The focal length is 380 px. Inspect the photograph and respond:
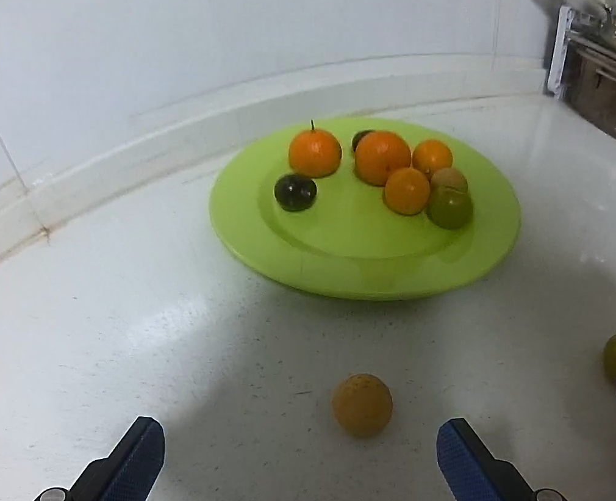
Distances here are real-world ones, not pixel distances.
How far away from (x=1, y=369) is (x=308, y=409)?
8.37 inches

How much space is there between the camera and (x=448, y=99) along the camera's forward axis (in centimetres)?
42.4

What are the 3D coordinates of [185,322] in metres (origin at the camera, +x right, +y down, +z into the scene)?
(-0.069, 0.039, 0.201)

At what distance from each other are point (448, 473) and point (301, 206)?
0.191m

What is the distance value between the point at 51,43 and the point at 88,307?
0.220 metres

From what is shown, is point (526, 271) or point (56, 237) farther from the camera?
point (56, 237)

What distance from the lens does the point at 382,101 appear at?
38.9cm

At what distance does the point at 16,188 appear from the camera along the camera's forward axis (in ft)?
0.874

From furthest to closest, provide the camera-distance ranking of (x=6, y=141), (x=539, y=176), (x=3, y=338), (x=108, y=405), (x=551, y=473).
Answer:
(x=539, y=176) > (x=6, y=141) > (x=3, y=338) > (x=108, y=405) > (x=551, y=473)

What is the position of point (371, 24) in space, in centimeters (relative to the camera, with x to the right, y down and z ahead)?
(6.6, -24.2, 34.1)

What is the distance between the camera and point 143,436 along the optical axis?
89mm

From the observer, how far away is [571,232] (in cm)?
23.9

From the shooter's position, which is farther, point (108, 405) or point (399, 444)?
point (108, 405)

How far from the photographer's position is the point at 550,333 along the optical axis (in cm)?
17.6

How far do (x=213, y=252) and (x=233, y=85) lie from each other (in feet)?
0.587

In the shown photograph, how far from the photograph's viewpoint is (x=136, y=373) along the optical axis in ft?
0.584

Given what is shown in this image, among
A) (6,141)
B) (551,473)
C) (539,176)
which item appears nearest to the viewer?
(551,473)

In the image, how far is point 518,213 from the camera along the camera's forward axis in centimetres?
22.4

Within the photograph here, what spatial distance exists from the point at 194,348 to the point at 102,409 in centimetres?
6.1

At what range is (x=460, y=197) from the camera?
0.740 feet

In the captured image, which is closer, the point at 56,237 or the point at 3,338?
the point at 3,338

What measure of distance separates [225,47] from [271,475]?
1.075 feet

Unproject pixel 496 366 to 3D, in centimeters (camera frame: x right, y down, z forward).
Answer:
(9.6, 5.5, 16.5)
